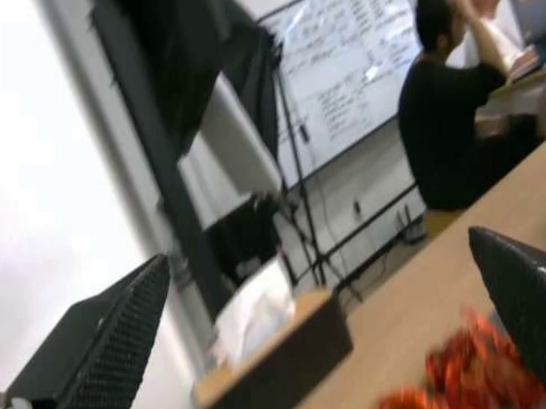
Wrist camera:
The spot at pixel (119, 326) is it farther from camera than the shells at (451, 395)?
No.
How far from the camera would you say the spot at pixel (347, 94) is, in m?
2.784 m.
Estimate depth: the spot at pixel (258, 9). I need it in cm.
268.9 cm.
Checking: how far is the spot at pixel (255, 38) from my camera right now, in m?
1.299 m.
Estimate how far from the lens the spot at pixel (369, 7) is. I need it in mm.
2902 mm.
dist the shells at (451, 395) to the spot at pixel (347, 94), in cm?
258.9 cm.
